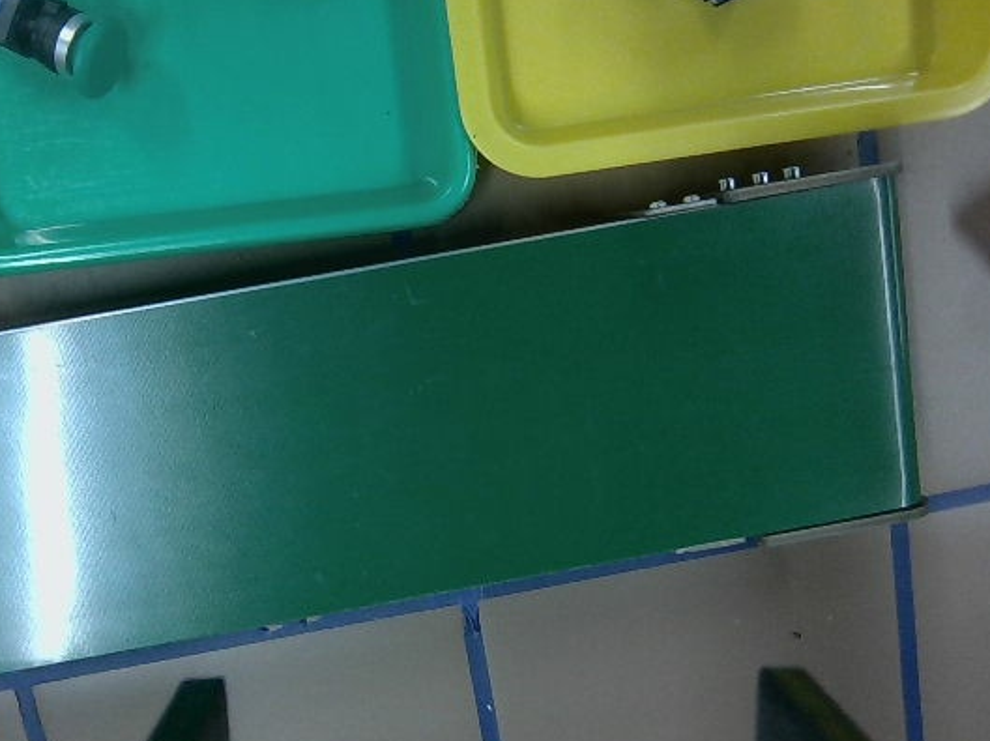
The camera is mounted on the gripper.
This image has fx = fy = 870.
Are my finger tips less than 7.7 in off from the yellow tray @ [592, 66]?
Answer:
No.
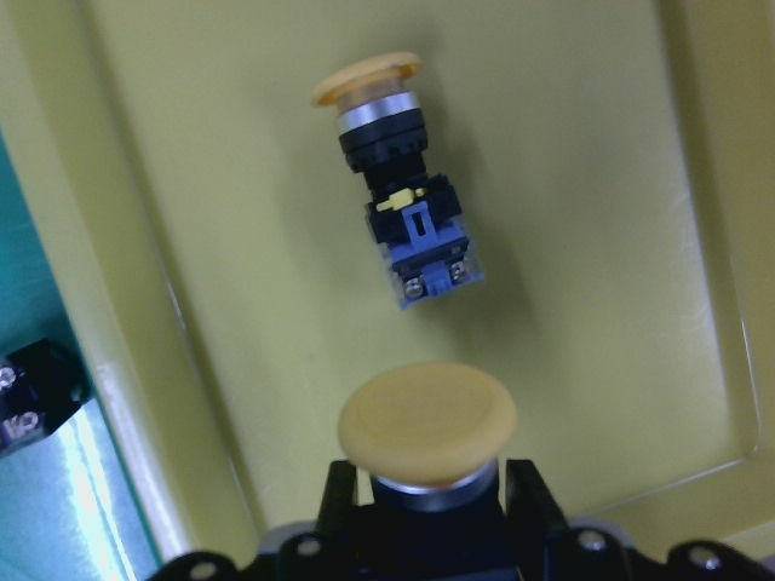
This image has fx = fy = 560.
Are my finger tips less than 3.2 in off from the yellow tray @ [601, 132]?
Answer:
No.
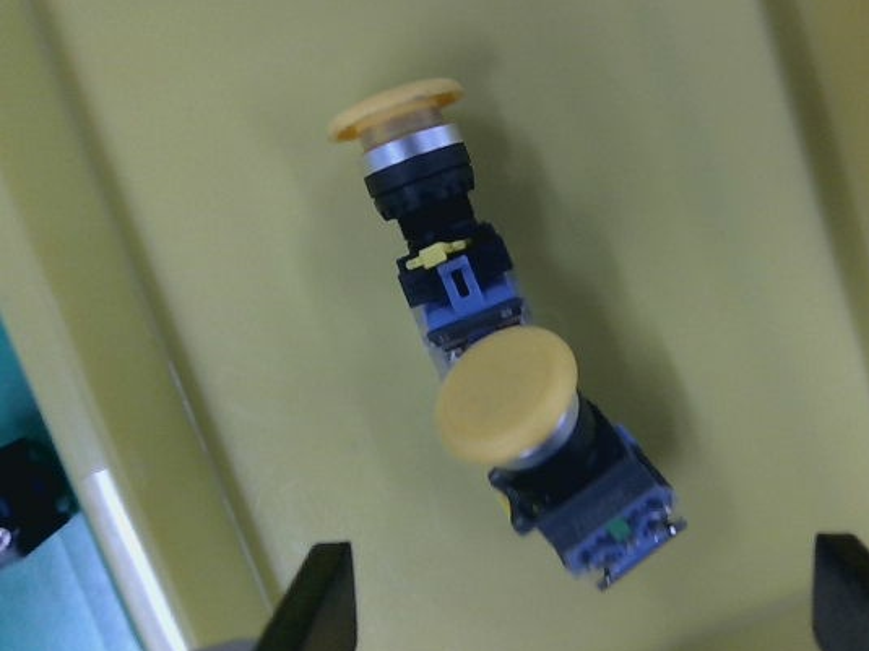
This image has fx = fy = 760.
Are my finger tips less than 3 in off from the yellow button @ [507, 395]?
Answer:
Yes.
